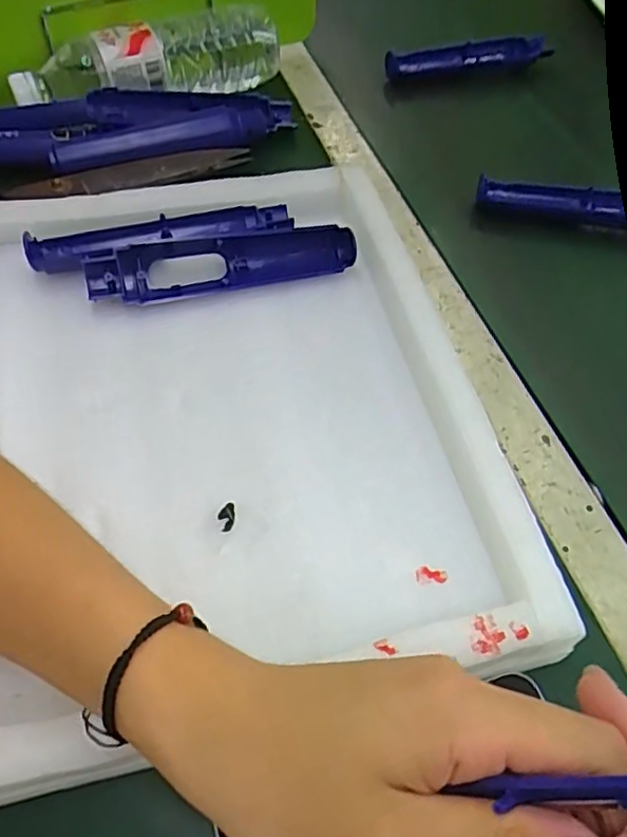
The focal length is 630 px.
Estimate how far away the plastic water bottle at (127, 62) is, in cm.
53.2
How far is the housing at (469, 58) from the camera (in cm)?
62.8
